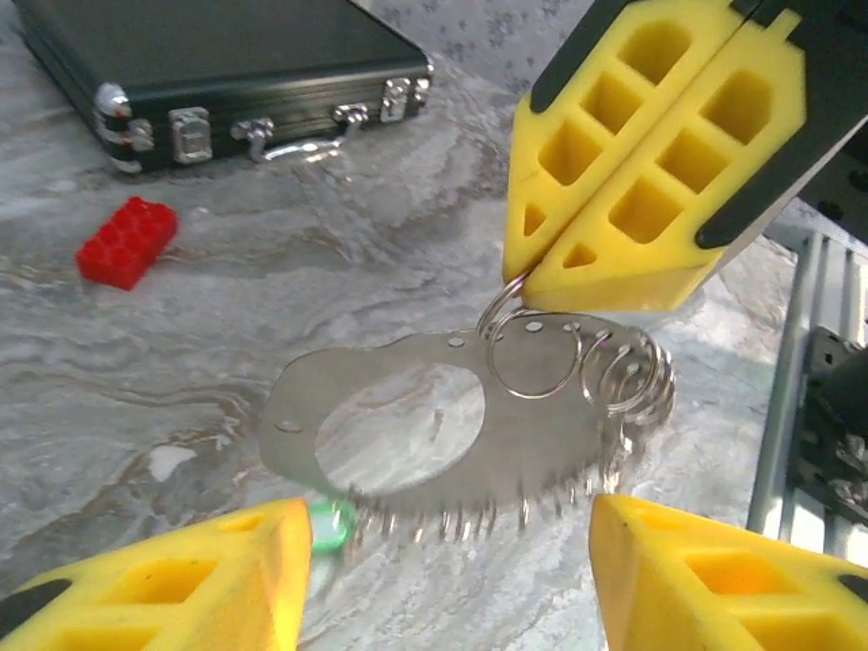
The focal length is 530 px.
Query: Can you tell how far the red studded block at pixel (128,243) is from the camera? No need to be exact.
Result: 33 centimeters.
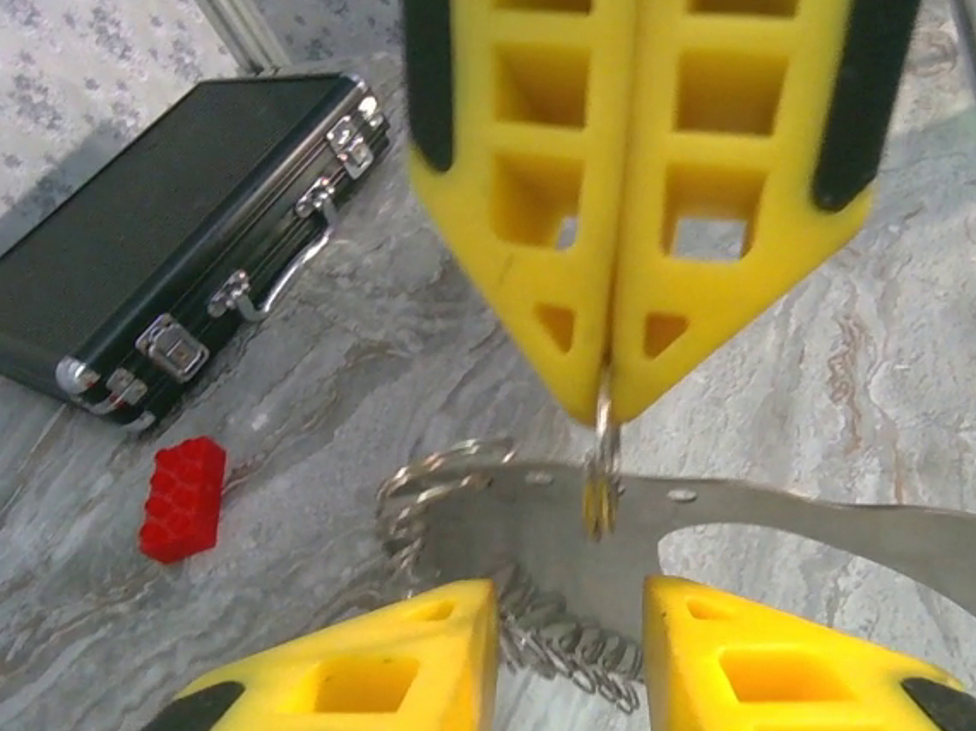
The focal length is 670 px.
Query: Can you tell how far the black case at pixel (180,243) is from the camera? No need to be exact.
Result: 42 centimeters.
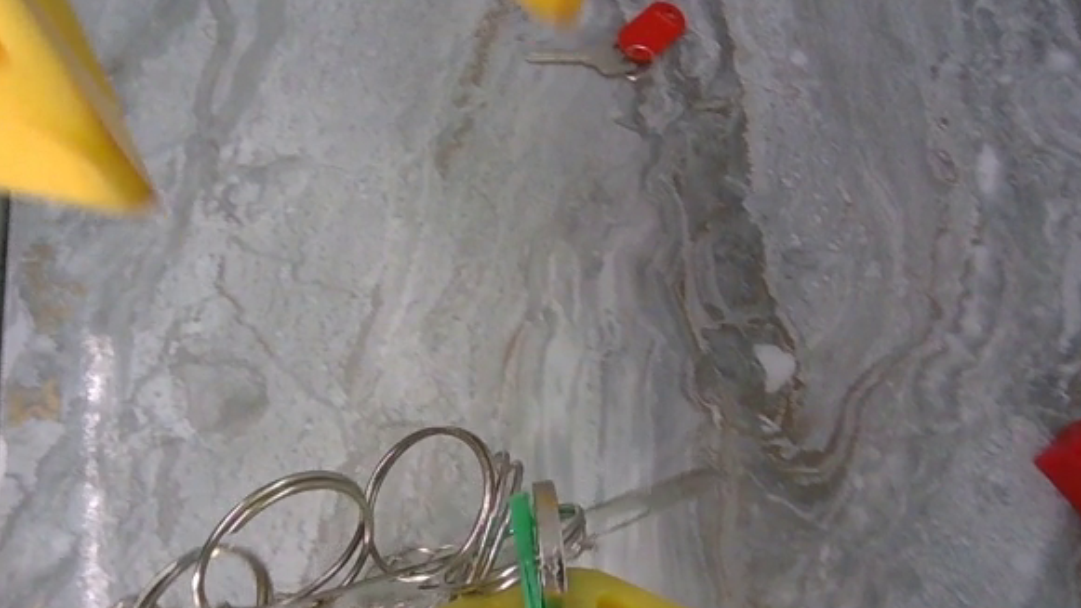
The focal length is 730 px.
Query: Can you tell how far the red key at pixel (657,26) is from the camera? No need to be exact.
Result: 36 centimeters.
